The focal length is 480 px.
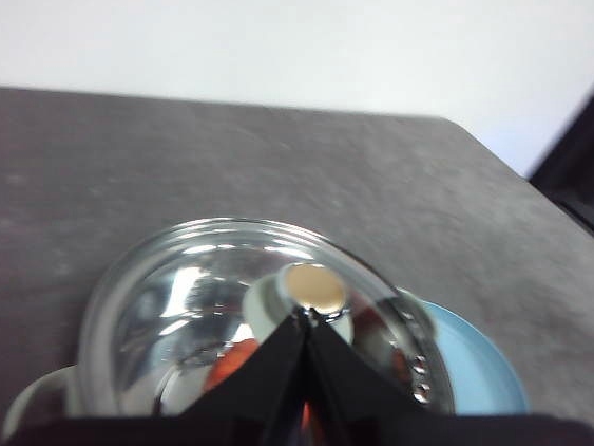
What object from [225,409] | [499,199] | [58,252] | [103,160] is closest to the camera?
[225,409]

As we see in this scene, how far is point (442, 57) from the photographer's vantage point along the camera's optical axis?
3.329ft

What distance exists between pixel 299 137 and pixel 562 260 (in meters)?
0.506

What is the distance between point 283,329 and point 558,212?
40.17 inches

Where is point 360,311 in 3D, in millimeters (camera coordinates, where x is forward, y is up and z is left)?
(396, -73, -53)

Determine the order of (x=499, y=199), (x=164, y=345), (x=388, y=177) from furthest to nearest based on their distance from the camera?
(x=499, y=199) > (x=388, y=177) > (x=164, y=345)

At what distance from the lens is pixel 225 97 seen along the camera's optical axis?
0.831m

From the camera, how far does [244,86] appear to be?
2.738 ft

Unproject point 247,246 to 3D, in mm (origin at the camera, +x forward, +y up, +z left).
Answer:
(393, -20, 41)

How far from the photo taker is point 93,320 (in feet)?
0.930

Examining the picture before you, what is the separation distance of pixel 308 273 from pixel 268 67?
0.622m

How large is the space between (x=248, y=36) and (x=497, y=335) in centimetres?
57.9

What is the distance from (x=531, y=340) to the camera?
0.631 m

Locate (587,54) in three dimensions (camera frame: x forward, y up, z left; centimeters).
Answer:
(125.0, 44.1, -75.9)

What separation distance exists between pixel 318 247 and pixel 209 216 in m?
0.227

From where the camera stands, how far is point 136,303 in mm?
327

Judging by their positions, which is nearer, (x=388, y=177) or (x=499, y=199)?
(x=388, y=177)

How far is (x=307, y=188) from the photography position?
729 mm

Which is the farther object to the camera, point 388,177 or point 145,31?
point 388,177

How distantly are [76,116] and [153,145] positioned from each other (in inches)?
4.29

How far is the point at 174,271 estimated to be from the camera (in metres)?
0.355

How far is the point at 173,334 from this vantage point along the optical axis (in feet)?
1.172

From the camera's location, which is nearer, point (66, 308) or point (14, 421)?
point (14, 421)
